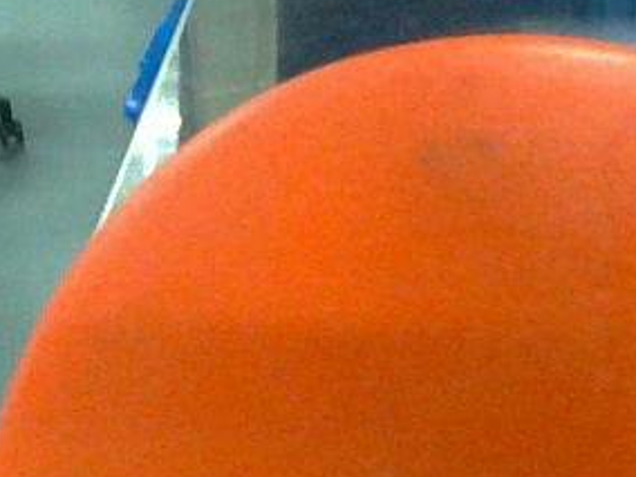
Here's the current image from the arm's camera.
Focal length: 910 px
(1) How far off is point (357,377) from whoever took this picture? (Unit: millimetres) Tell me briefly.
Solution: About 59 millimeters from the camera.
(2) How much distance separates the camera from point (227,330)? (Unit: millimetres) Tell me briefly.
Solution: Somewhere near 62 millimeters.
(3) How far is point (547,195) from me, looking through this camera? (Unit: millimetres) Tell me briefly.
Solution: Somewhere near 64 millimeters.
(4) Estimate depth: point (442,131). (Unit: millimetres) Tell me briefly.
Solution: Roughly 69 millimeters from the viewpoint.
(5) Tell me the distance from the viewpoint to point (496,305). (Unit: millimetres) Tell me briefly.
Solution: Roughly 60 millimeters.
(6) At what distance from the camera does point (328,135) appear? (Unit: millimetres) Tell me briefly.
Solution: 70 millimeters or so.
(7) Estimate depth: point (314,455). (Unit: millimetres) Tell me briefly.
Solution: About 58 millimeters.
